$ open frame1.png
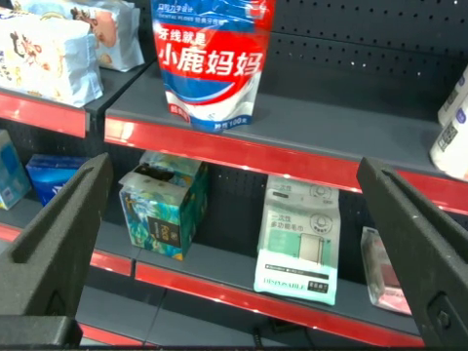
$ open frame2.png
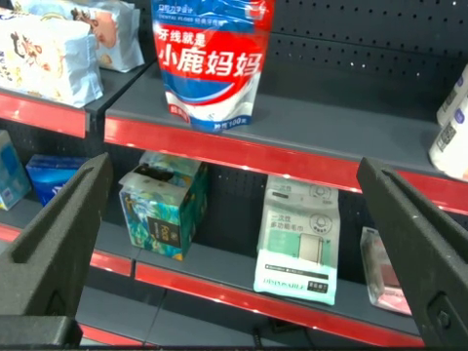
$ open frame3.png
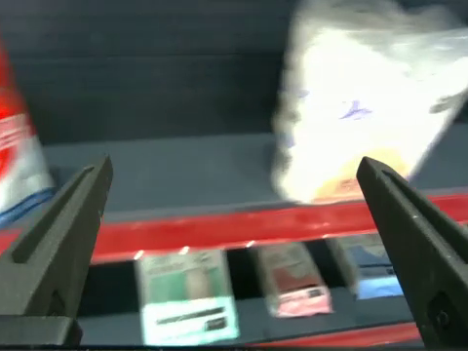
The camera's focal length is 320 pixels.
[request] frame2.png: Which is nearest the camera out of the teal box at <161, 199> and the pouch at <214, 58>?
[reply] Of the teal box at <161, 199> and the pouch at <214, 58>, the camera is closer to the pouch.
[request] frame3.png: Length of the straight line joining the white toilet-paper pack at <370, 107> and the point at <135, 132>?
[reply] The vector from the white toilet-paper pack at <370, 107> to the point at <135, 132> has a length of 0.289 metres.
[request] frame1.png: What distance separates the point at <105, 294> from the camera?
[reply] The point at <105, 294> lies at roughly 0.970 metres from the camera.
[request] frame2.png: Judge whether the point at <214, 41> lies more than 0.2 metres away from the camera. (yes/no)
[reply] Yes.
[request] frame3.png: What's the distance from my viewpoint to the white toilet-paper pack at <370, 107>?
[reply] From where the picture was taken, the white toilet-paper pack at <370, 107> is about 0.273 metres away.
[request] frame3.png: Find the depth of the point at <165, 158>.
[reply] The distance from the camera to the point at <165, 158> comes out to 0.394 metres.
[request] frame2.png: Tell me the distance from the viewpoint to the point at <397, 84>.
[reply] The distance from the camera to the point at <397, 84> is 0.613 metres.
